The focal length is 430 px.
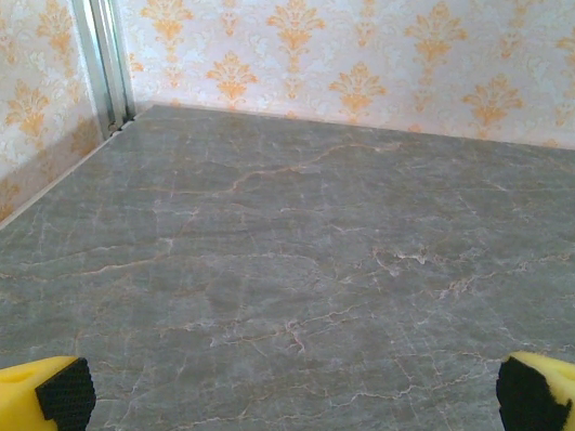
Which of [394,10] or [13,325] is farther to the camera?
[394,10]

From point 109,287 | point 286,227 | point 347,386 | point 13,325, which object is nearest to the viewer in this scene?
point 347,386

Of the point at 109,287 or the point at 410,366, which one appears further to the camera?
the point at 109,287

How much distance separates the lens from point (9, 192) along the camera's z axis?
39.3 centimetres

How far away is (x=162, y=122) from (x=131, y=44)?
10.9 centimetres

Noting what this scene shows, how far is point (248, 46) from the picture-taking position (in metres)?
0.467

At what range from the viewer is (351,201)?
350mm

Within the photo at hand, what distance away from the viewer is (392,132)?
1.521 feet

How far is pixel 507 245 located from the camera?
1.012 ft

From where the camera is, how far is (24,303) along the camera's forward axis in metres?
0.248

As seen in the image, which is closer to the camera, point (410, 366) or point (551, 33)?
point (410, 366)

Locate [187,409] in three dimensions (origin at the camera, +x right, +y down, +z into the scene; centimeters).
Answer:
(-4.7, 9.2, 19.8)

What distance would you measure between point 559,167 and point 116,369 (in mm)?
419

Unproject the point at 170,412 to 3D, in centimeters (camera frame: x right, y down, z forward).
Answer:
(-5.5, 9.2, 19.7)

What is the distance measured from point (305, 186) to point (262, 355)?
6.89 inches

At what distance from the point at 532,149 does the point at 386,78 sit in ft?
0.550

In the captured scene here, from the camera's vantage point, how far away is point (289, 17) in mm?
443

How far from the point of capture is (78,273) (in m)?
0.270

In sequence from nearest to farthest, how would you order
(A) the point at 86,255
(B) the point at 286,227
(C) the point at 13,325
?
1. (C) the point at 13,325
2. (A) the point at 86,255
3. (B) the point at 286,227

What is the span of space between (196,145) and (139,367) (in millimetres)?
257

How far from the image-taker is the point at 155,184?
362mm

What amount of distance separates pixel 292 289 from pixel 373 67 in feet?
0.954

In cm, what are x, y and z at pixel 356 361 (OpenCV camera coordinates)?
(3.7, 7.7, 22.4)
